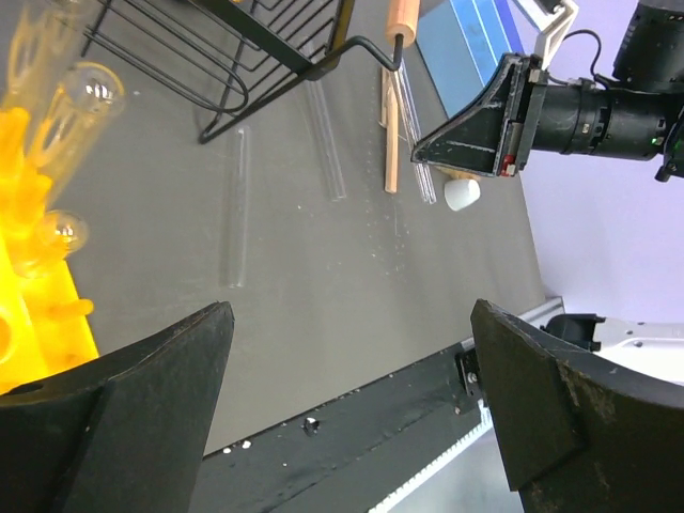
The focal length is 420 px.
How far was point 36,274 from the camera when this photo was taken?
24.7cm

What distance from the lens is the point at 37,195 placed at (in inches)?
8.71

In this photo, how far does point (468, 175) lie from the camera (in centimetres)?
61.6

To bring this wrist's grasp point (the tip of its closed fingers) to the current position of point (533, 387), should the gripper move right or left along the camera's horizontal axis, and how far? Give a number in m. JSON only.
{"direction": "right", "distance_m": 0.043}

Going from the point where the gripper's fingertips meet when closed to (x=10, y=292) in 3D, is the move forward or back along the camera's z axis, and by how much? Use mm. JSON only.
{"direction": "forward", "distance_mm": 30}

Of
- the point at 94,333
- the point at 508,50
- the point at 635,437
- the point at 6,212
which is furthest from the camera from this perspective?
the point at 508,50

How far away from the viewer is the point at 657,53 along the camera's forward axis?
305mm

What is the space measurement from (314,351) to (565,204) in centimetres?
64.8

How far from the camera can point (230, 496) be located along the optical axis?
1.040ft

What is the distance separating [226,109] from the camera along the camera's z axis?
1.206 feet

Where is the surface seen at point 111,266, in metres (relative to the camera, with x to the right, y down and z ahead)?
(-0.165, 0.007, 0.290)

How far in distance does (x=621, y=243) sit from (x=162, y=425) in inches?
33.69

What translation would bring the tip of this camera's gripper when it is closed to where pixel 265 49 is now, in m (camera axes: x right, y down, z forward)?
(-0.047, -0.136, 0.084)

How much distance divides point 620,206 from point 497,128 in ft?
1.737

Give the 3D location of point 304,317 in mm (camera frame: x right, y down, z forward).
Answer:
(-41, 58, 397)

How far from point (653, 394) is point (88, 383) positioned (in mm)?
98

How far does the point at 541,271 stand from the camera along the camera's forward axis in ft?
2.711

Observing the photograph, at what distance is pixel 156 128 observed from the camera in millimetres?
327

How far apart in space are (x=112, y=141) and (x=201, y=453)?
265 mm

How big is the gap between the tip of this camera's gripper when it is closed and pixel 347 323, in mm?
290

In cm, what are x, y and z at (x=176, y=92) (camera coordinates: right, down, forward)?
(-14.1, -13.6, 34.3)

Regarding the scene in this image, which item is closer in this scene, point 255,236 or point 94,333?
point 94,333

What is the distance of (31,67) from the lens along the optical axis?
27.4 cm

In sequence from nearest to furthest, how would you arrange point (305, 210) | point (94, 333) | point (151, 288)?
point (94, 333), point (151, 288), point (305, 210)

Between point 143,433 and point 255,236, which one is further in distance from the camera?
point 255,236

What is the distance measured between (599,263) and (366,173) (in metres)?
0.551

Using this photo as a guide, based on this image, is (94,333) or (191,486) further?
(94,333)
